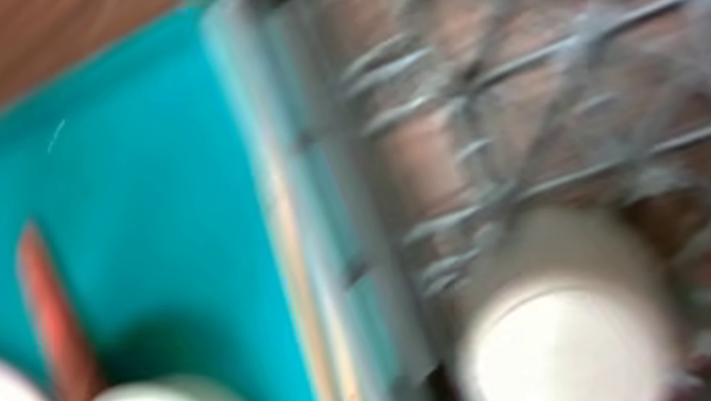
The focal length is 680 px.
Q: Can you tell if the surface at (374, 399) is more than 300 millimetres away from the camera?
A: no
Q: Depth check: is the surface at (17, 166) in front of the surface at (426, 239) from the camera's point of view?
A: no
Q: How far is it from the surface at (374, 399) over to the surface at (415, 326)?
A: 52 millimetres
